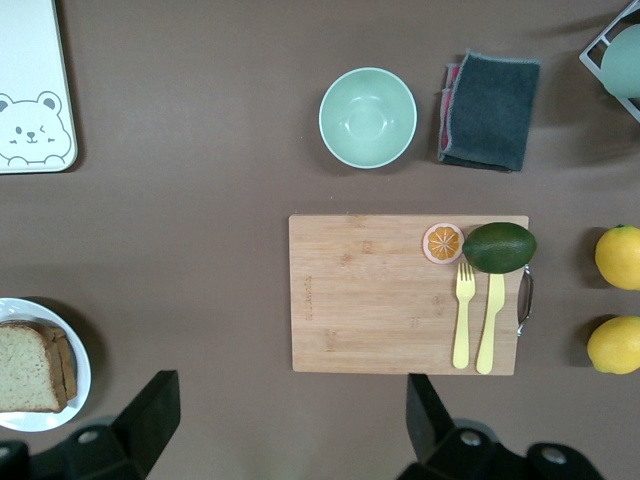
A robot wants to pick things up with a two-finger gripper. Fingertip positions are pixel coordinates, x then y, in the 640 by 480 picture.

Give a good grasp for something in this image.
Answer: [[490, 214], [510, 274]]

